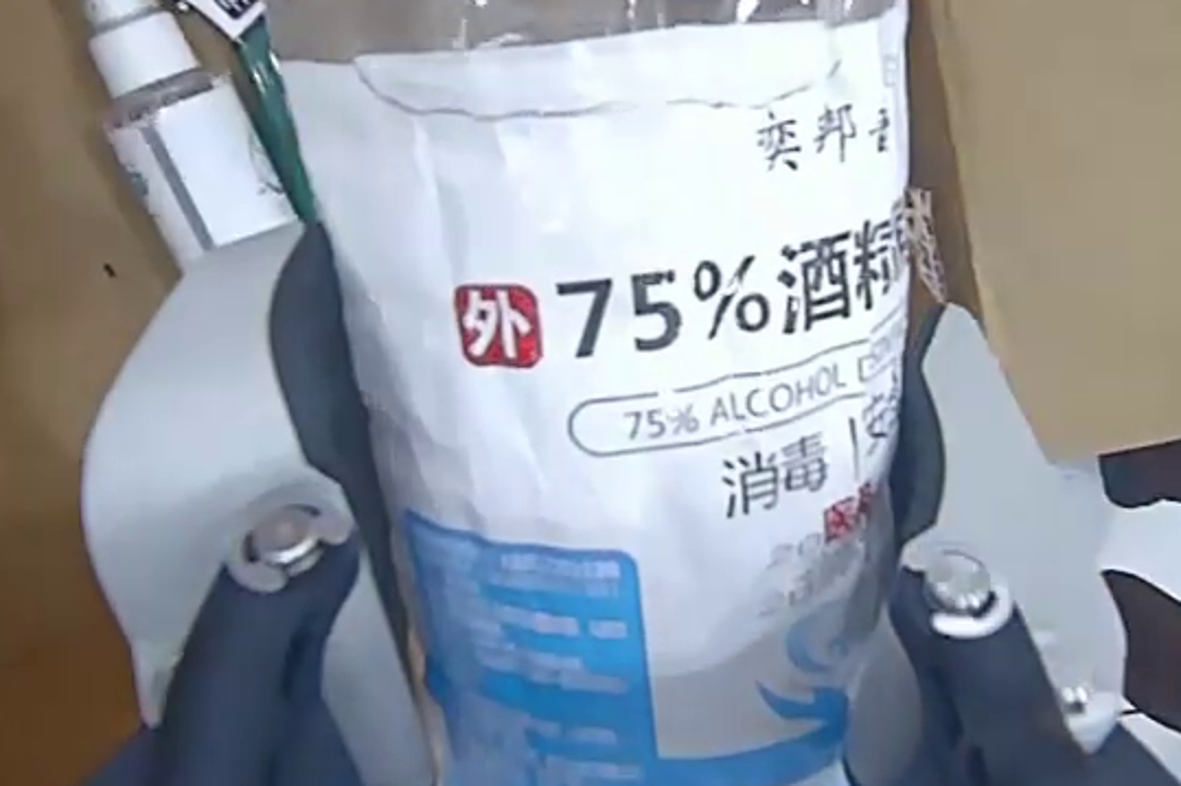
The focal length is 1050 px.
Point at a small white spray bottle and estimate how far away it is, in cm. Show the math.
Position in the image: (174, 123)
Edges: (104, 119), (209, 69)
Size in pixels = √((209 - 104)² + (119 - 69)²) = 116 px
Actual size ≈ 3.6 cm
Depth = focal length · actual size / size in pixels = 1050 · 3.6 / 116 = 32.6 cm
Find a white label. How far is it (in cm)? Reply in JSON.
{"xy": [621, 268], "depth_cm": 9.4}
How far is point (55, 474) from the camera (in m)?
0.338
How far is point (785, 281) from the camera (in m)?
0.099
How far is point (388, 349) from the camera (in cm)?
10.6
